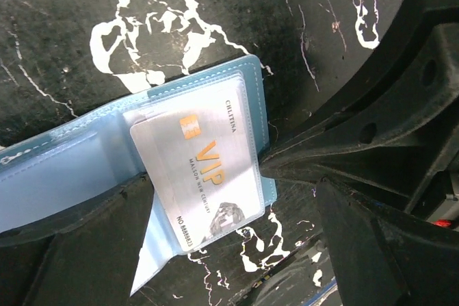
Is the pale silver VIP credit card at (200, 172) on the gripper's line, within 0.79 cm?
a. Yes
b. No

b

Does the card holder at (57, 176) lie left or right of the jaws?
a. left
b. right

a

